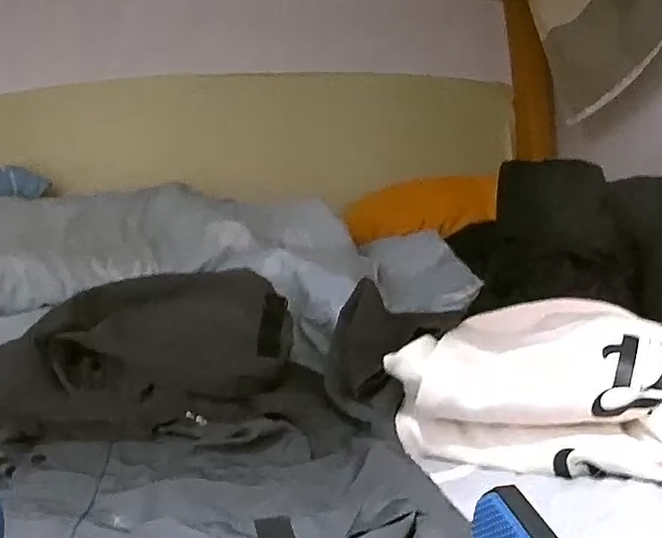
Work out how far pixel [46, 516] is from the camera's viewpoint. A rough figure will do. 14 inches
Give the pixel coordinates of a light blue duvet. [20, 274]
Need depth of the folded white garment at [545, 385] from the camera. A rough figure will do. 17 inches
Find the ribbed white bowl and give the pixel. Not in view
